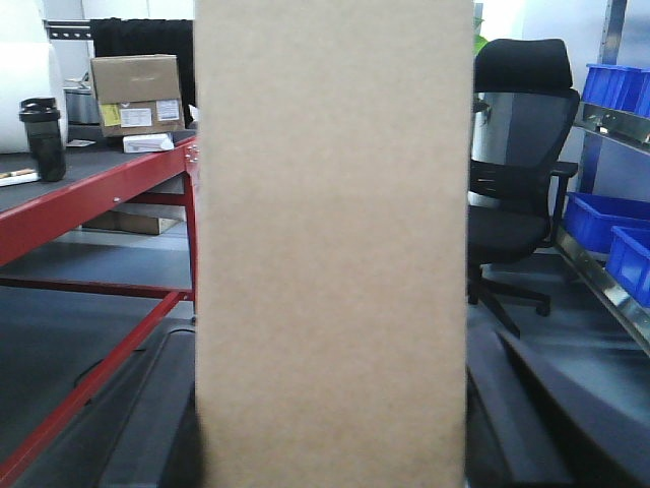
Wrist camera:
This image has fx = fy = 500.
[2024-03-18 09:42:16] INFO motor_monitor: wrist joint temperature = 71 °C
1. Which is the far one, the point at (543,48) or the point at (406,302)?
the point at (543,48)
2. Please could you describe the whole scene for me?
A large, plain tan object fills the middle of the view, close to the camera. Behind it is a workspace with a red-framed table on the left holding a cardboard box and a dark tumbler. On the right are an office chair and metal shelving with blue bins.
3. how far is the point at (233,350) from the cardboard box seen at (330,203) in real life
2.9 centimetres
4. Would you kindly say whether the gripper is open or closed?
The gripper is open, with its dark fingers spread apart.
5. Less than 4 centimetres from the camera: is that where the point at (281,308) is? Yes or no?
no
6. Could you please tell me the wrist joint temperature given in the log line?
The logged wrist joint temperature is 71 °C.
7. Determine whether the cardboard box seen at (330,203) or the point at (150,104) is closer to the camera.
the cardboard box seen at (330,203)
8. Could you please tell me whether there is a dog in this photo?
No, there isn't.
